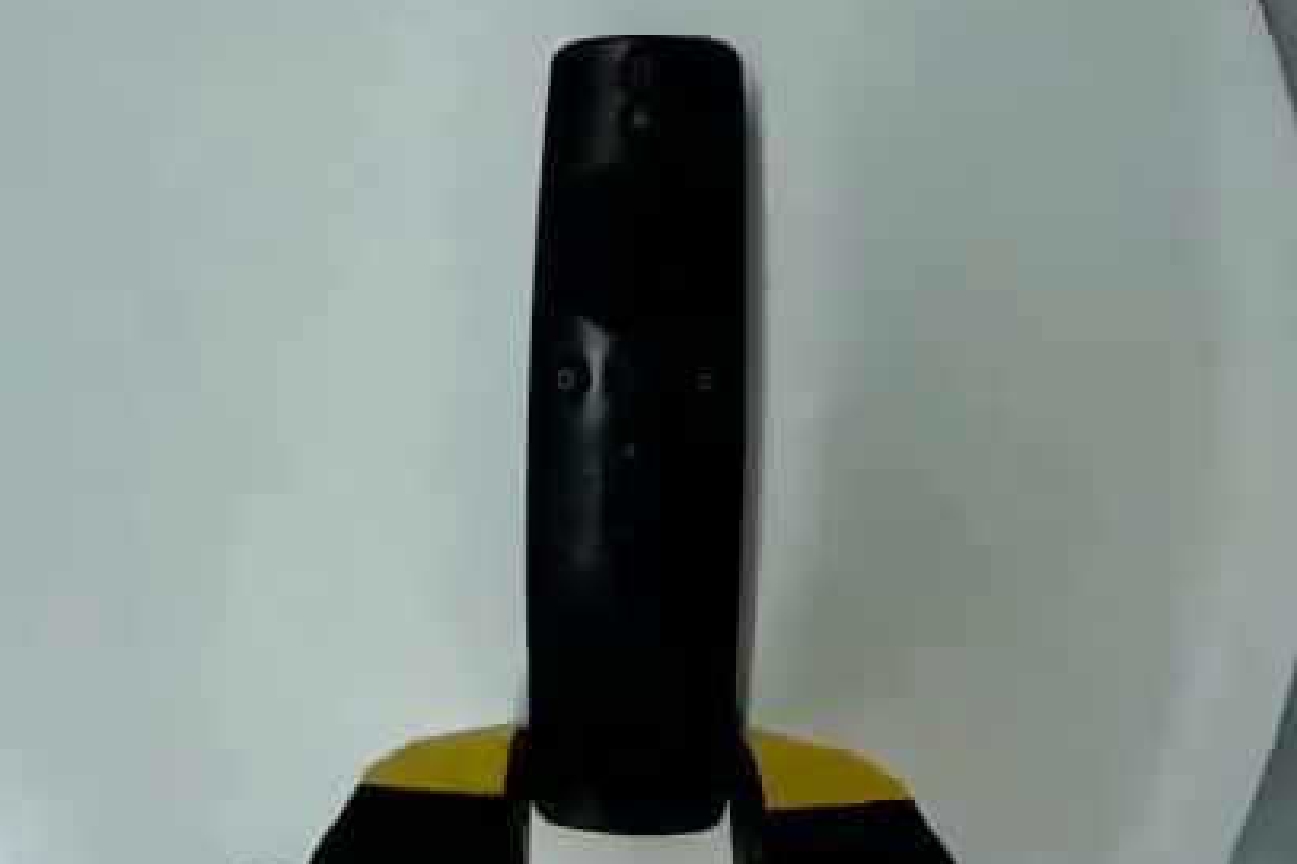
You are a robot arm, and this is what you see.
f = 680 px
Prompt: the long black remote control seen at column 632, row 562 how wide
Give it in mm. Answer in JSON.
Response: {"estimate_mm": 36}

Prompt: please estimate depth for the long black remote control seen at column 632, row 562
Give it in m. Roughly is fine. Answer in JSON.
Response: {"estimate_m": 0.11}

